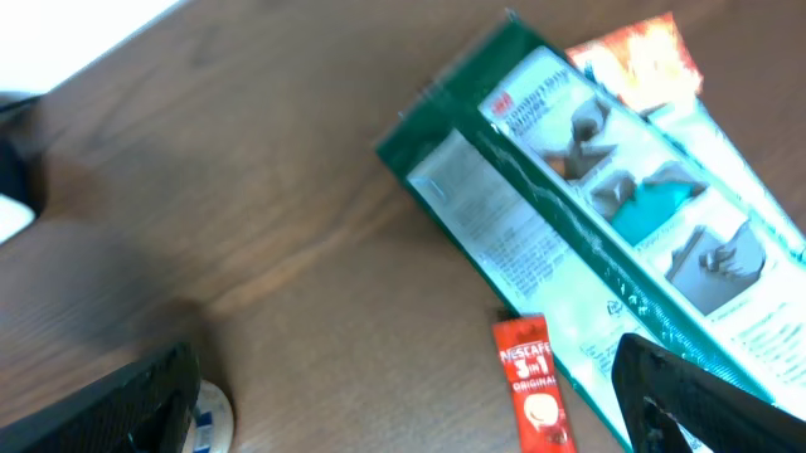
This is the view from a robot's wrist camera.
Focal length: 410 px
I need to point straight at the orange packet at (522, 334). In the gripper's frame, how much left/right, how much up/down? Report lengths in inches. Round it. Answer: right 3 in, then down 4 in
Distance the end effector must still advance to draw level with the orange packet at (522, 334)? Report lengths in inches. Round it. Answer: about 5 in
